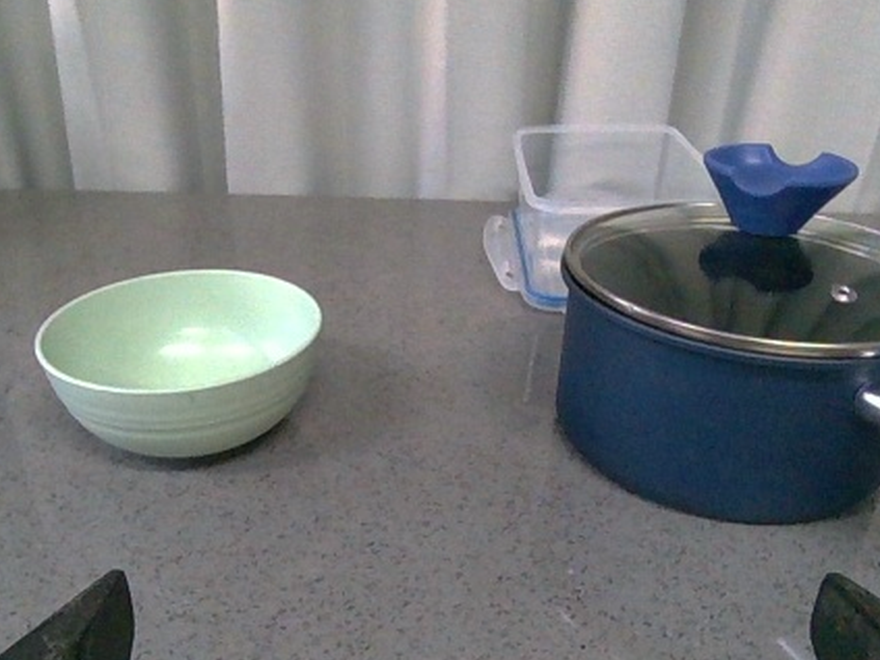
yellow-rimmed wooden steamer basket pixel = Not in view.
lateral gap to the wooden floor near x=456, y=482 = Not found.
